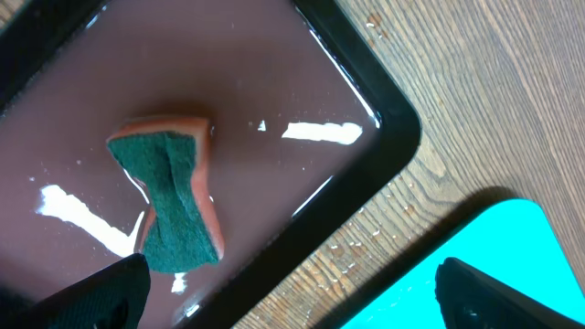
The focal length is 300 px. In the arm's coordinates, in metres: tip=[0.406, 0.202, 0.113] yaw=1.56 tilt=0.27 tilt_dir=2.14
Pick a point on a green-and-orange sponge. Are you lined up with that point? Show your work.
Green-and-orange sponge: pixel (169, 206)
Spot straight below the gripper: (253, 165)
Error right in the picture: about -0.051 m
Error up in the picture: about -0.014 m
Picture right, in the arm's axes = (cos(yaw), sin(yaw)) = (cos(1.56), sin(1.56)) = (0.011, 1.000)
Picture up, in the arm's axes = (-sin(yaw), cos(yaw)) = (-1.000, 0.011)
Move = error right * picture right + error up * picture up = -0.051 * (0.011, 1.000) + (-0.014) * (-1.000, 0.011) = (0.013, -0.051) m
Target = tip + move = (0.406, 0.202) + (0.013, -0.051) = (0.419, 0.151) m
Distance to move = sqrt(0.013^2 + (-0.051)^2) = 0.053 m
Lined up (within 0.02 m)? 0.053 >= 0.02, so no
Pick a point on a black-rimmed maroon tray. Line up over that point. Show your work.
Black-rimmed maroon tray: pixel (384, 110)
Spot straight below the gripper: (253, 165)
Error right in the picture: about 0.087 m
Error up in the picture: about 0.037 m
Picture right, in the arm's axes = (cos(yaw), sin(yaw)) = (cos(1.56), sin(1.56)) = (0.011, 1.000)
Picture up, in the arm's axes = (-sin(yaw), cos(yaw)) = (-1.000, 0.011)
Move = error right * picture right + error up * picture up = 0.087 * (0.011, 1.000) + 0.037 * (-1.000, 0.011) = (-0.036, 0.087) m
Target = tip + move = (0.406, 0.202) + (-0.036, 0.087) = (0.370, 0.289) m
Distance to move = sqrt((-0.036)^2 + 0.087^2) = 0.094 m
Already lined up (within 0.02 m)? 0.094 >= 0.02, so no
